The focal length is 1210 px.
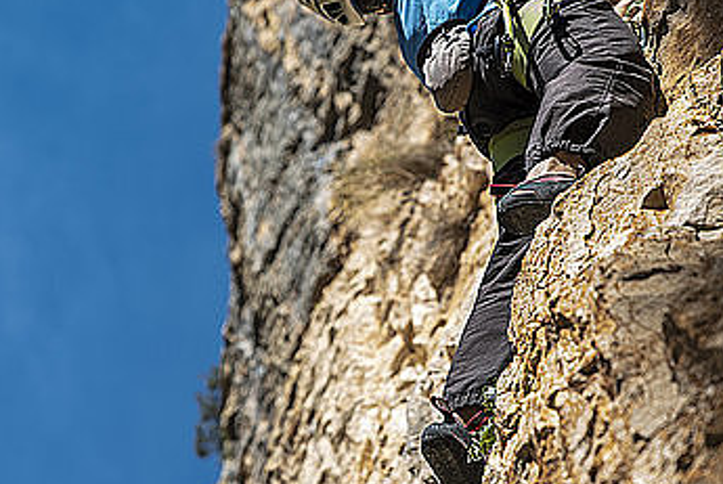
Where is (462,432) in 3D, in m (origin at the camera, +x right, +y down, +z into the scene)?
(0.29, 0.55, 3.51)

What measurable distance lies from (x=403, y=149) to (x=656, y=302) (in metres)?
5.22

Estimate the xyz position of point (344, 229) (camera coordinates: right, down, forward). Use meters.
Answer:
(-0.11, -0.08, 7.62)

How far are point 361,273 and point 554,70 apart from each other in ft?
12.1

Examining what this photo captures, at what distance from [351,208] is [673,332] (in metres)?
5.22

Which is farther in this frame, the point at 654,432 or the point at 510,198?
the point at 510,198

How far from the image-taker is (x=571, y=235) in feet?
10.4

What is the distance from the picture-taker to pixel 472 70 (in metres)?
3.95

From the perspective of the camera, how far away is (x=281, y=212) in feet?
28.7

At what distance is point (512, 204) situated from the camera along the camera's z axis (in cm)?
352

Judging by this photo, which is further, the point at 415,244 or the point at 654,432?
the point at 415,244

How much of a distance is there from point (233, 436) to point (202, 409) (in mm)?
1983

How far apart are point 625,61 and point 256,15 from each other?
7.17m

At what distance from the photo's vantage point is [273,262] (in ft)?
28.2

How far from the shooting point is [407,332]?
644 centimetres

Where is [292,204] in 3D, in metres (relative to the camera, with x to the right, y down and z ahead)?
(-0.49, -0.27, 8.63)

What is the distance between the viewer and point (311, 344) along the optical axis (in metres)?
7.36

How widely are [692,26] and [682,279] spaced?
5.03 feet

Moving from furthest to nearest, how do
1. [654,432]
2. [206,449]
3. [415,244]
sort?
[206,449]
[415,244]
[654,432]

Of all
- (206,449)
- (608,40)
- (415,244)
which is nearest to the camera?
(608,40)

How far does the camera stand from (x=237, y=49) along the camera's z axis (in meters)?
10.7

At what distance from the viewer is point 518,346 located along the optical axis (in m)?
3.20

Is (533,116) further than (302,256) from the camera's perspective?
No
